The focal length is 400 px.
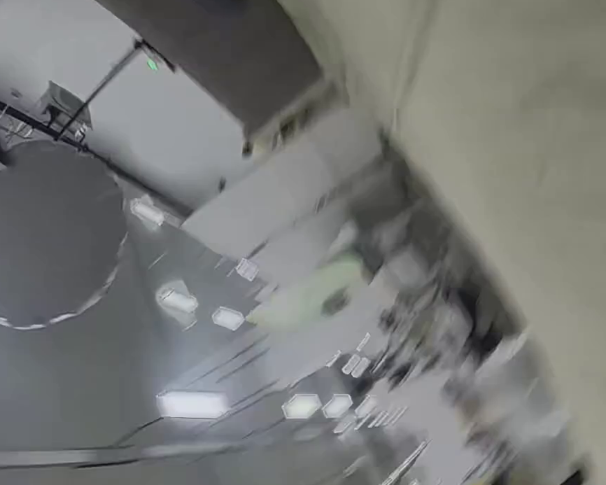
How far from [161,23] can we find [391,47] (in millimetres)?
620

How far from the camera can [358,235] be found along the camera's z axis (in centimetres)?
396.7

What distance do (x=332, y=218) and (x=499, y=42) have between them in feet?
12.109

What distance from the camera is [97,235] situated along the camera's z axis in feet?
4.941

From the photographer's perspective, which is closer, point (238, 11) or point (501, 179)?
point (501, 179)

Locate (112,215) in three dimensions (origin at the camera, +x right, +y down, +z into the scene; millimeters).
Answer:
(-793, -140, 1560)

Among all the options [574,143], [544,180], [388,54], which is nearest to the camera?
[574,143]

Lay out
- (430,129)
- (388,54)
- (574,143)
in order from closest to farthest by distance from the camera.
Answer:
(574,143), (388,54), (430,129)

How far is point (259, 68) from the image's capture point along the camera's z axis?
1199 mm

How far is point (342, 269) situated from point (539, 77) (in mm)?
3953

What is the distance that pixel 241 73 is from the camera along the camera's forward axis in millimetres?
1177

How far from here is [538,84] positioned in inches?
13.91

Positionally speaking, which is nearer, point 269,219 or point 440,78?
point 440,78

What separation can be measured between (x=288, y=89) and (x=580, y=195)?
1075mm

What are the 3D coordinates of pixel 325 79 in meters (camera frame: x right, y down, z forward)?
(0.089, -0.592, 1.387)

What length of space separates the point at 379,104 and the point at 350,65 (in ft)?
0.514

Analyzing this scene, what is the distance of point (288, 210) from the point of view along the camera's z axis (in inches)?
141.05

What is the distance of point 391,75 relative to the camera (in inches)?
30.27

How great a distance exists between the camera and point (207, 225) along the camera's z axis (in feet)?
10.173

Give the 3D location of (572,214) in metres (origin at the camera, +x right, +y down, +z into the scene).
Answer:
(0.378, -0.059, 0.489)

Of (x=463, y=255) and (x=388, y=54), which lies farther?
(x=463, y=255)

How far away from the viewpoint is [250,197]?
318.7 centimetres

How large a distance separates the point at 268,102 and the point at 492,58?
1014 millimetres
